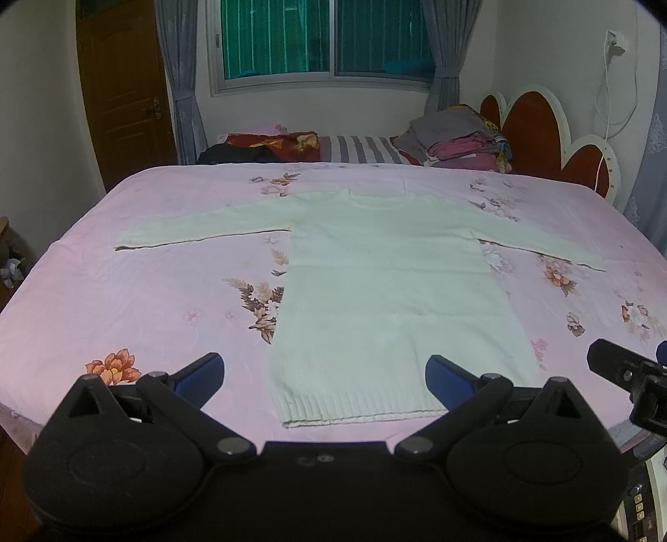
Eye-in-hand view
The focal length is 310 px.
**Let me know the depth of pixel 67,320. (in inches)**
15.0 inches

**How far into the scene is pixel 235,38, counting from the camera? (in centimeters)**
162.8 centimeters

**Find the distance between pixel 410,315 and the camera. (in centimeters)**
42.3 centimeters

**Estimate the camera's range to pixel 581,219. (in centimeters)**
68.6 centimeters

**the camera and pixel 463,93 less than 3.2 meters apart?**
yes

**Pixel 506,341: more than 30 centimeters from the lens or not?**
yes

